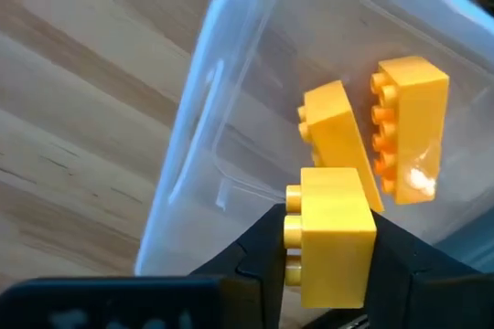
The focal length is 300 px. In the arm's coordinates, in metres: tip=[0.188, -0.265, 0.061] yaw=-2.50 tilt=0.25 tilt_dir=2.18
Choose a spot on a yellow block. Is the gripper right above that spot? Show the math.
Yellow block: pixel (334, 235)
Where the gripper would land: (320, 215)
Offset right in the picture ≈ 0.001 m
Offset up in the picture ≈ 0.017 m (measured in the arm's xy plane; from this camera angle, the point appears below the landing spot)
Picture right, in the arm's axes = (cos(yaw), sin(yaw)) = (cos(-2.50), sin(-2.50)) = (-0.801, -0.598)
Picture up, in the arm's axes = (-sin(yaw), cos(yaw)) = (0.598, -0.801)
Move = offset right · picture right + offset up · picture up = 0.001 · (-0.801, -0.598) + 0.017 · (0.598, -0.801) = (0.009, -0.014) m
Target = tip + move = (0.188, -0.265) + (0.009, -0.014) = (0.197, -0.279) m
Length of the move = √(0.009² + (-0.014)²) = 0.017 m
Lined up (within 0.02 m)? 0.017 < 0.02, so yes
